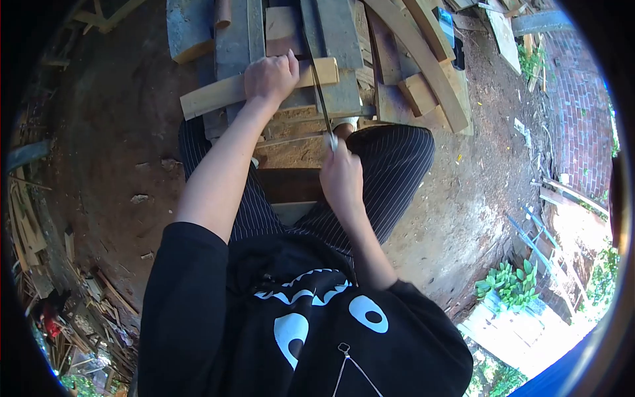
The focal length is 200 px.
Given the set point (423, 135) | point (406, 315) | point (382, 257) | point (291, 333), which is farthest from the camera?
point (423, 135)

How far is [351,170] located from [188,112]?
29.9cm

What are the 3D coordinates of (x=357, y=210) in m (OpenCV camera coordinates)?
(0.064, 0.010, 0.306)

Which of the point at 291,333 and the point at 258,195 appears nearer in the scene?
the point at 291,333

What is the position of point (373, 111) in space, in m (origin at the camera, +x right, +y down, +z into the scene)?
(0.126, -0.198, 0.396)

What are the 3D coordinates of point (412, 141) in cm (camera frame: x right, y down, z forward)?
(20.6, -13.0, 38.1)

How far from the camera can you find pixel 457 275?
1.580m

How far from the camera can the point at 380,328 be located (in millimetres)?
180

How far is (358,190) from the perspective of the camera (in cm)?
30.8

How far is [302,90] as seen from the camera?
323 millimetres

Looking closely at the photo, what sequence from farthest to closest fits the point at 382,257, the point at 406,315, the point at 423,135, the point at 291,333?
the point at 423,135, the point at 382,257, the point at 406,315, the point at 291,333

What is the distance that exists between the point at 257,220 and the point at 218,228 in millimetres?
260

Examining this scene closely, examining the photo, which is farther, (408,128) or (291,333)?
(408,128)

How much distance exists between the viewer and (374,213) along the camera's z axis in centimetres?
40.8

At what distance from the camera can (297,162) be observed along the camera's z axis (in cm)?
100.7

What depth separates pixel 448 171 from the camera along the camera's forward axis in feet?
3.794

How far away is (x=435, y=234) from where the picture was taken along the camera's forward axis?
1312 millimetres

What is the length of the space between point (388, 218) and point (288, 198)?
308 millimetres

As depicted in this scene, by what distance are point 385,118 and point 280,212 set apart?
35.4 cm

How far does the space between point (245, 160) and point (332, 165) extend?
132 mm

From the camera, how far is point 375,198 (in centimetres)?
40.5

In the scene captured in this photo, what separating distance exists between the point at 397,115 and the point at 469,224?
5.008 feet
